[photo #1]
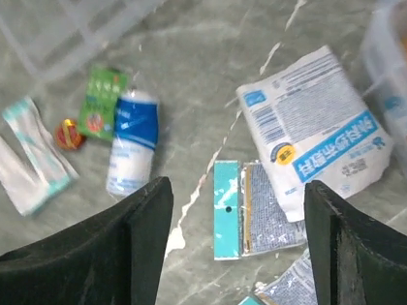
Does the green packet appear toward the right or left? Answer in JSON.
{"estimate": "left"}
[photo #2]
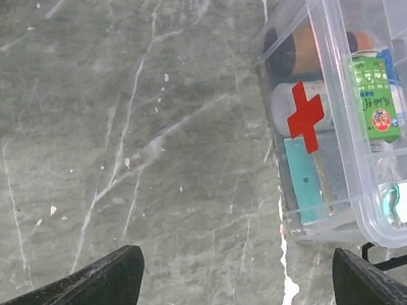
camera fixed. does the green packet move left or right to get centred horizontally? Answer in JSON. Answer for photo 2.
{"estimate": "left"}
